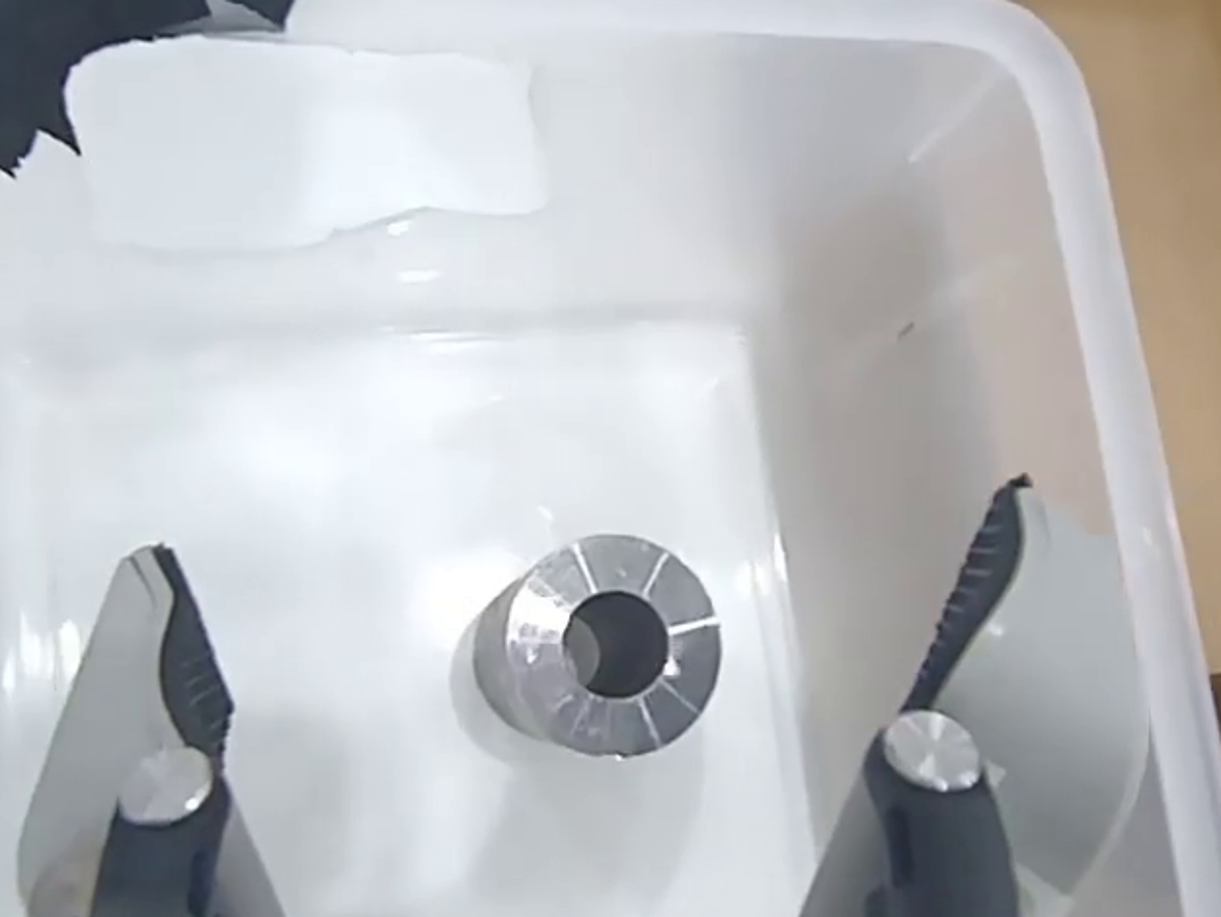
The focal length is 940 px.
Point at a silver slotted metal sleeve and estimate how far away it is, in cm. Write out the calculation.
Pixel: (597, 648)
Edges: (533, 564), (672, 741)
Span in pixels = √((672 - 533)² + (741 - 564)²) = 225 px
Actual span ≈ 3.8 cm
Depth = focal length · actual span / span in pixels = 940 · 3.8 / 225 = 15.9 cm
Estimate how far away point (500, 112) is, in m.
0.144
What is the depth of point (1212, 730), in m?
0.124
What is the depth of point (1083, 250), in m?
0.136
